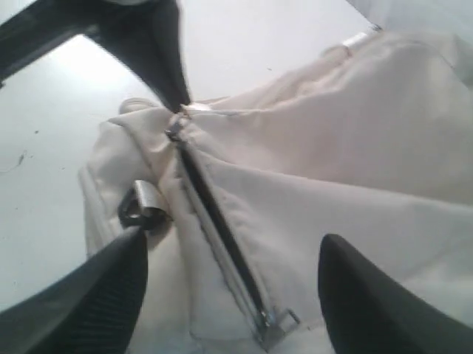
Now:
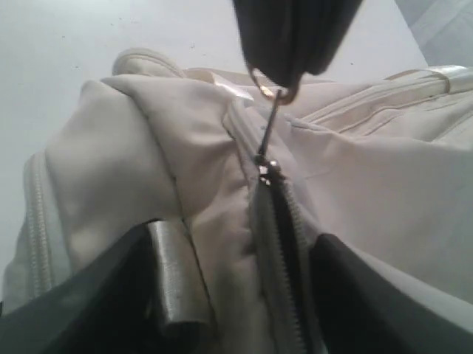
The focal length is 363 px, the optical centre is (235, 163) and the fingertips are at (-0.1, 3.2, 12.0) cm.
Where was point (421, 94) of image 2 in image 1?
[330, 65]
